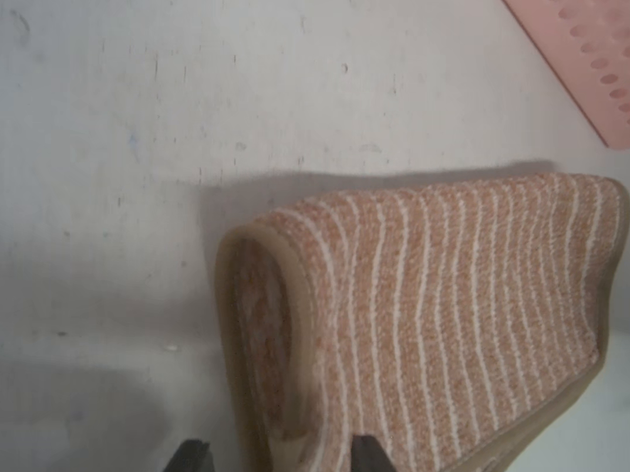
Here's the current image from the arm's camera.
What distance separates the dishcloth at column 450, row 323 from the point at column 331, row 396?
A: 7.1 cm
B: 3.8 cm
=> A
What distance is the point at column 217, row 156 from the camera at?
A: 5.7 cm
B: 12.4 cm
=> B
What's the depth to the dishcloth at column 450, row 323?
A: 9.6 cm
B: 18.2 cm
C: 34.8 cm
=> B
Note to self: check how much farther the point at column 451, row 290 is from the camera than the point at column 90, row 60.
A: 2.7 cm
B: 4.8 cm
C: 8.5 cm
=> C
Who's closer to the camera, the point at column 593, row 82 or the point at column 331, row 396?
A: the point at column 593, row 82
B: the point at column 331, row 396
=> B
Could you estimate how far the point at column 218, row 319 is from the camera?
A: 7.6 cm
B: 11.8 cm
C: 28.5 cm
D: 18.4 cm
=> B
